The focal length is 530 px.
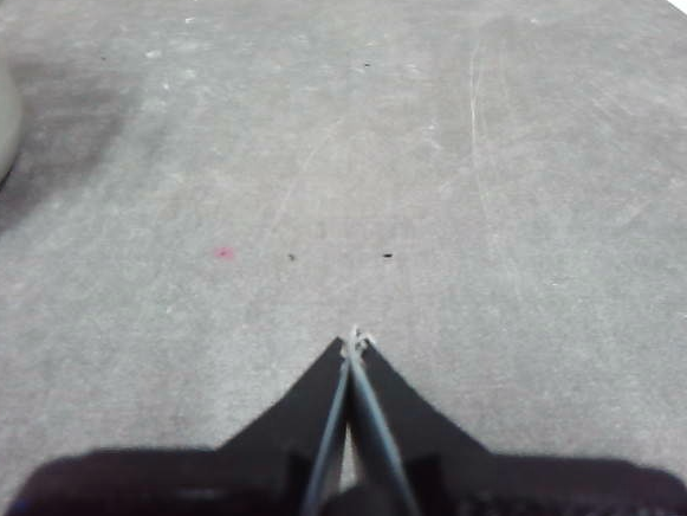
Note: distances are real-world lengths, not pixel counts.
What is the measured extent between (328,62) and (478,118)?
14.7 centimetres

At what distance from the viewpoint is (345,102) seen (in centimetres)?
41.5

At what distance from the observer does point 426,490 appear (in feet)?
0.212

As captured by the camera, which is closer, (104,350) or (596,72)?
(104,350)

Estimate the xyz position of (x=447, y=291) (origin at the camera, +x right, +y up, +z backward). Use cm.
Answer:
(5.4, -1.7, -27.4)

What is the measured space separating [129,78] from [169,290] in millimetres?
241

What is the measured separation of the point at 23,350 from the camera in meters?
0.240

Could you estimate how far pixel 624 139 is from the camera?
15.24 inches

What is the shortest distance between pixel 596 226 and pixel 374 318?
15.4 centimetres

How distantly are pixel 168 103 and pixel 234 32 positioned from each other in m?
0.142

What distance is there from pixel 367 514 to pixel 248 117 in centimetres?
35.2

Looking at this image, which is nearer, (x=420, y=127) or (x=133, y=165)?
(x=133, y=165)

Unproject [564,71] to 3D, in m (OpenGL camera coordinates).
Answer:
(0.197, 0.166, -0.468)

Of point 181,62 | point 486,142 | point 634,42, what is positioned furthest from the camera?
point 634,42

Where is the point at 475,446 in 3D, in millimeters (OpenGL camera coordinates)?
(20, -29, -82)

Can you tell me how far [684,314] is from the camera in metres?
0.268

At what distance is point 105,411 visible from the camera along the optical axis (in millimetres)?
220

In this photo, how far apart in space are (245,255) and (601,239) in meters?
0.203

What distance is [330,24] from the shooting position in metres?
0.530

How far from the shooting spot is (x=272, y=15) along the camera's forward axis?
0.536 metres

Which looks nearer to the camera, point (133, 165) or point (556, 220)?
point (556, 220)

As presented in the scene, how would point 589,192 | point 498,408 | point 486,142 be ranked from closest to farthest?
point 498,408
point 589,192
point 486,142

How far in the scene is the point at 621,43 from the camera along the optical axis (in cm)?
52.1
